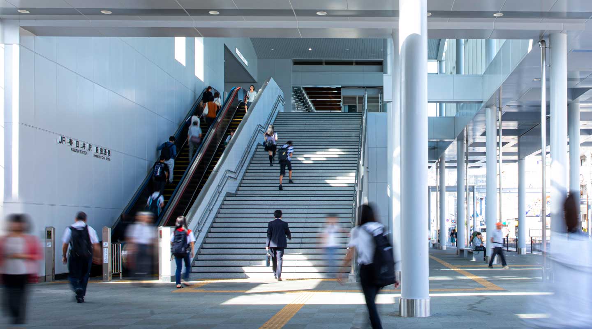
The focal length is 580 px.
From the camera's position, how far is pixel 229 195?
1631cm

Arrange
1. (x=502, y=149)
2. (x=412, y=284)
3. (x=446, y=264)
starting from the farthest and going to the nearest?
(x=502, y=149)
(x=446, y=264)
(x=412, y=284)

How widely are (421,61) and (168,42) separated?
1453 centimetres

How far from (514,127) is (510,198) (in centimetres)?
3581

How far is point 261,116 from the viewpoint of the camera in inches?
857

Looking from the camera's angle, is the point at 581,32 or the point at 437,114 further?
the point at 437,114

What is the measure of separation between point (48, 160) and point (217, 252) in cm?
425

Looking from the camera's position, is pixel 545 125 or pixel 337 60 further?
pixel 337 60

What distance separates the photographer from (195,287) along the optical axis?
36.6ft

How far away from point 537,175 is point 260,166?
1434 inches

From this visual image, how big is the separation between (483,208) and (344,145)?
4552 cm

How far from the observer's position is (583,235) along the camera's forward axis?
149 inches

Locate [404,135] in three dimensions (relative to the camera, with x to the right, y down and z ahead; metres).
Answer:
(1.42, -0.38, 7.57)

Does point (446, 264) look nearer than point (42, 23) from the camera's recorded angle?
No

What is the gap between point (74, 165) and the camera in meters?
13.8

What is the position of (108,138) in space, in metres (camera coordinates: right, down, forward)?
(-5.10, -0.71, 15.76)

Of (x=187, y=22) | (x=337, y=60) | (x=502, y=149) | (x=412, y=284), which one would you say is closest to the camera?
(x=412, y=284)

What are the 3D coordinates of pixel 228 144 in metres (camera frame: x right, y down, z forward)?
(-1.98, -0.58, 16.98)

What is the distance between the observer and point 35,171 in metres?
12.0

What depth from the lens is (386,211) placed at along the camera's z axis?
87.1ft

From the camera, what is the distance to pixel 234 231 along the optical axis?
1449 centimetres

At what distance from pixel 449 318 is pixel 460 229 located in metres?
18.6

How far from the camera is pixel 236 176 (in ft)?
56.4
